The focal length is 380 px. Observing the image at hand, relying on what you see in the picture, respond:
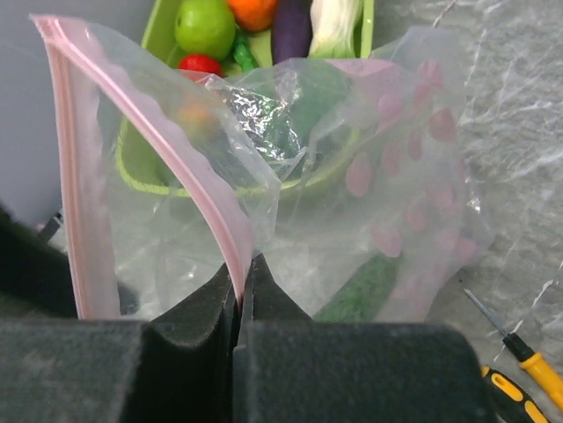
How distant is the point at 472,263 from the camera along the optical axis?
345mm

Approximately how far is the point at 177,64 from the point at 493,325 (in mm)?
476

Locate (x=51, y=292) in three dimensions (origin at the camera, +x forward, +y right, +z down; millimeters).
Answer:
(193, -121, 42)

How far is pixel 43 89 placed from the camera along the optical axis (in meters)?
0.48

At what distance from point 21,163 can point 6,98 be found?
9.3 cm

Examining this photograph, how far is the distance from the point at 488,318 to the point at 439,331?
34.5 cm

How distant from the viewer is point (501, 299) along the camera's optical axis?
331 millimetres

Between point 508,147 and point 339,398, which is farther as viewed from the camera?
point 508,147

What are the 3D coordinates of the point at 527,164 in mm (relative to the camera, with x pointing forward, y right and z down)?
(360, 226, -43)

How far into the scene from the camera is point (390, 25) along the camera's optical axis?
45.9 cm

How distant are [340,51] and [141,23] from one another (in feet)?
1.02

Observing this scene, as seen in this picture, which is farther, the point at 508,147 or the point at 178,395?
the point at 508,147

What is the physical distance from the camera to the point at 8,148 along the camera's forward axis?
482mm

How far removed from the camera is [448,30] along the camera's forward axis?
428 millimetres

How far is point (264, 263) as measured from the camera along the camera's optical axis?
0.13m

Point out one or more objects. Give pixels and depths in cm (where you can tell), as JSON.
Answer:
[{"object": "green apple", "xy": [205, 26], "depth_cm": 46.0}, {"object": "dark green vegetable", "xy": [361, 286]}, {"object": "orange-and-black screwdriver", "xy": [533, 366], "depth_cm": 29.9}, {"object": "pink zipper", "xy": [146, 115]}]

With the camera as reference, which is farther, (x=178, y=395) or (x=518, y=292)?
(x=518, y=292)

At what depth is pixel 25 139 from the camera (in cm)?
49.2
